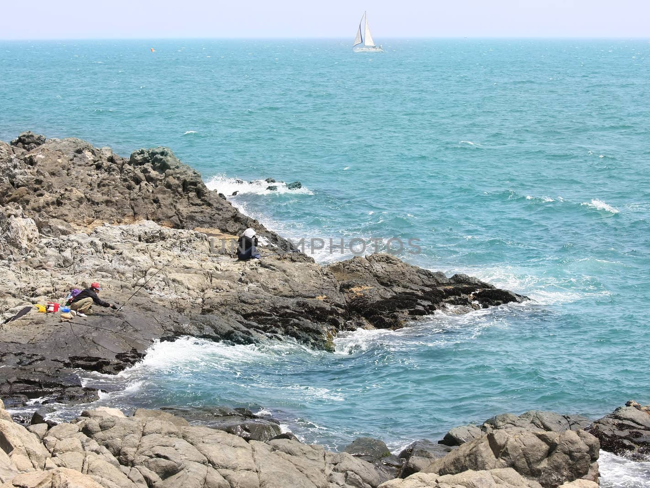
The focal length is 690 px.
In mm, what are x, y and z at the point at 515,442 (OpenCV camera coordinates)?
(4656, 4858, 16950)

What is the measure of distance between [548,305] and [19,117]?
6403 cm

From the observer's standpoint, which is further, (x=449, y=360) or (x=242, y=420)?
(x=449, y=360)

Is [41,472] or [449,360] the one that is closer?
[41,472]

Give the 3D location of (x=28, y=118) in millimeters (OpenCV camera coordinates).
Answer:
(-32539, -13739, 75251)

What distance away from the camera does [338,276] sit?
30.9m

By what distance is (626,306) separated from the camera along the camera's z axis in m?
32.7

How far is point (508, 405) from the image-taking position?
23.9 meters

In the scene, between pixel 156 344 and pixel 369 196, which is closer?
pixel 156 344

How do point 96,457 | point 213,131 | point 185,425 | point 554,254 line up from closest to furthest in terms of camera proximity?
point 96,457
point 185,425
point 554,254
point 213,131

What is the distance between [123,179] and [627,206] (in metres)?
33.3

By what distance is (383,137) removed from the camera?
7298cm

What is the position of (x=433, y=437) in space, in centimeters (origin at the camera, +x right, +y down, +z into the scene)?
(335, 596, 2135)

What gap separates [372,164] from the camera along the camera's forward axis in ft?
197

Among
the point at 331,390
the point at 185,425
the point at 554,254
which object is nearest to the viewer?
the point at 185,425

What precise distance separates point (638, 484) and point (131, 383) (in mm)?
15052

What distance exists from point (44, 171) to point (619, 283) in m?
30.7

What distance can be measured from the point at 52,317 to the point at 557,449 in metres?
16.5

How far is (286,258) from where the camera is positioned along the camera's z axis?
32101mm

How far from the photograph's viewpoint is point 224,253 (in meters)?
31.9

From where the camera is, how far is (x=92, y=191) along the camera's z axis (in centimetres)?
3544

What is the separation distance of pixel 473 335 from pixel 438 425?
7.12m

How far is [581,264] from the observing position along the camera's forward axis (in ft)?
123
